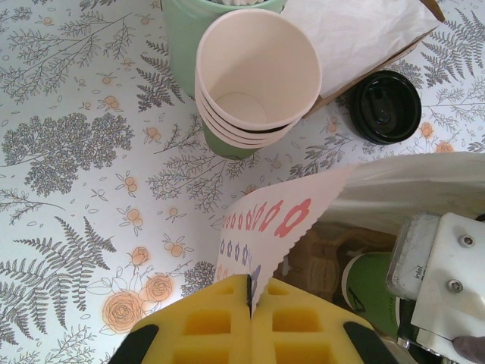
To set a cup down as far from the loose black lid at (384, 106) as possible, which side of the image should it go on, left or right?
Answer:
left
If this photo were turned upside down, which would then appear higher in it: the loose black lid at (384, 106) or the green cup at (370, 291)?
Answer:
the green cup
Would the green cup at (370, 291) lead if the loose black lid at (384, 106) and the green cup at (370, 291) got reeled in toward the camera together?
Answer:
yes
If both were identical tools, which would look smaller to this wrist camera, the green cup at (370, 291) or the loose black lid at (384, 106)?
Answer:
the loose black lid
